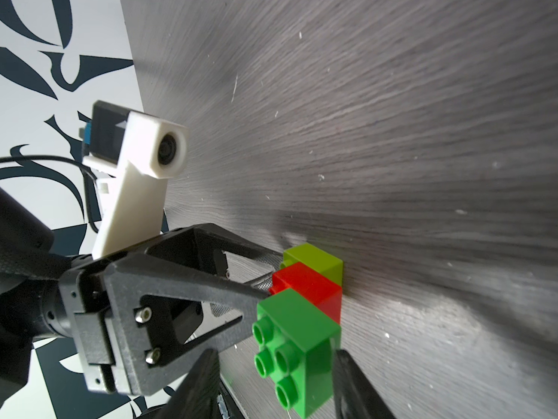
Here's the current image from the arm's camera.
### Which one is more in the foreground, point column 91, row 149 or point column 183, row 45?
point column 91, row 149

### What's the camera depth reading for point column 487, row 51? Round it.
8cm

### What is the depth value of point column 9, row 339? Round it.
17cm

### Of point column 87, row 318 and point column 524, row 135, which sits deeper in the scene?
point column 87, row 318

### What distance separates point column 88, row 323 from the camera? Round it.
12cm

### How far is point column 183, row 45 from point column 88, row 323? Round it.
27cm

